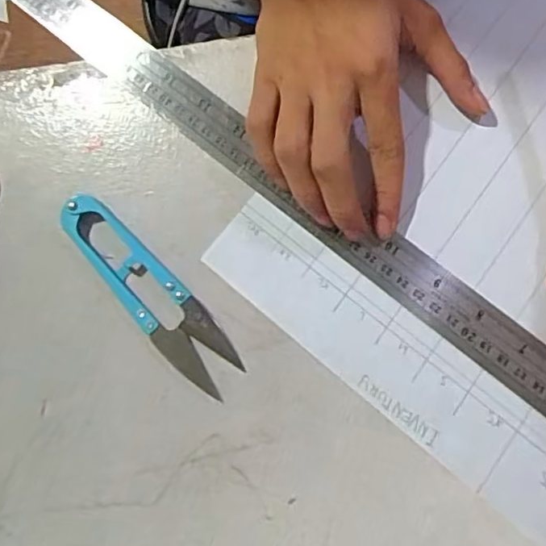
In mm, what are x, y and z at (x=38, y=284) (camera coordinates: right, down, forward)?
(-118, 1, 304)

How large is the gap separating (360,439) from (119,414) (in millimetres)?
116

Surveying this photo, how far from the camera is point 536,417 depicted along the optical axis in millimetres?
275

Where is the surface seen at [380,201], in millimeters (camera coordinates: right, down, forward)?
(54, -37, 274)

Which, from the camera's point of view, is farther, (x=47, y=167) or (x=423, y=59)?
(x=47, y=167)

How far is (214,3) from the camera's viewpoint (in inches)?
14.20

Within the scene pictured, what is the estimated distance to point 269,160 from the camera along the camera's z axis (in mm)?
269

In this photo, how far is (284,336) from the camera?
0.29 meters

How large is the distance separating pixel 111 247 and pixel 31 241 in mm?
43

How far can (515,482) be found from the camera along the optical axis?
0.28 meters

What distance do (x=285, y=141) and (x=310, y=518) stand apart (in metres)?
0.17

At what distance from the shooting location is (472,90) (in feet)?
0.89

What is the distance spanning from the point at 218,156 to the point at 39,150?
9.7 centimetres

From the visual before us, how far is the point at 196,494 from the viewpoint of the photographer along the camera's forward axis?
11.49 inches

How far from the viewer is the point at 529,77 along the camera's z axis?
0.28 meters

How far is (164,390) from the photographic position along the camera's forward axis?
29.6 cm

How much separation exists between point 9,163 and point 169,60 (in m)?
0.10

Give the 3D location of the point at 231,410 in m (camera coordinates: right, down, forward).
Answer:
(-0.018, 0.061, 0.292)

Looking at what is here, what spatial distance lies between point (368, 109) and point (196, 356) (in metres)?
0.15
